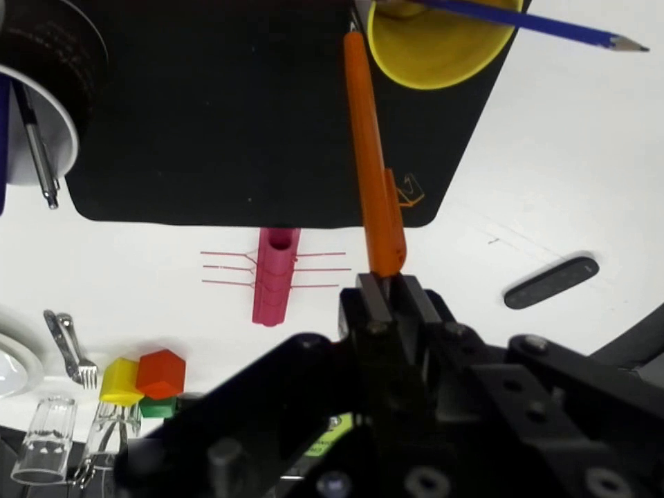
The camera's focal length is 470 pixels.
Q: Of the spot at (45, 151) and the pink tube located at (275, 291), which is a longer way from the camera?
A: pink tube located at (275, 291)
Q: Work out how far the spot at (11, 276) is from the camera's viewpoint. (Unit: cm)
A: 51.7
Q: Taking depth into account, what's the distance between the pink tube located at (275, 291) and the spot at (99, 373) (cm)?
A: 35.6
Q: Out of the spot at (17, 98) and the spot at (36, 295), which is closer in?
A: spot at (17, 98)
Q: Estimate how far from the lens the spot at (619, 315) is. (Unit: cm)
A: 72.2
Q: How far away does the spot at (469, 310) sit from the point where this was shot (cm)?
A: 67.1
